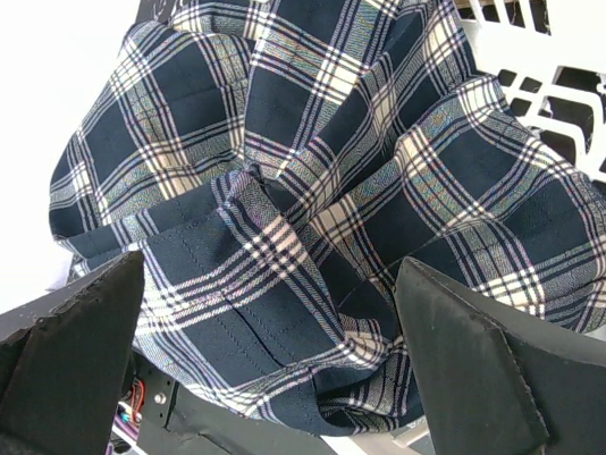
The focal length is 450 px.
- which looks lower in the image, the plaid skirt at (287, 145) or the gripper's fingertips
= the gripper's fingertips
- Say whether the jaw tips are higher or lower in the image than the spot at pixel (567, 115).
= lower
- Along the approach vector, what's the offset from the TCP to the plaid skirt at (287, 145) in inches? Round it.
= 6
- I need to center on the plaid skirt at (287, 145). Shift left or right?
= right
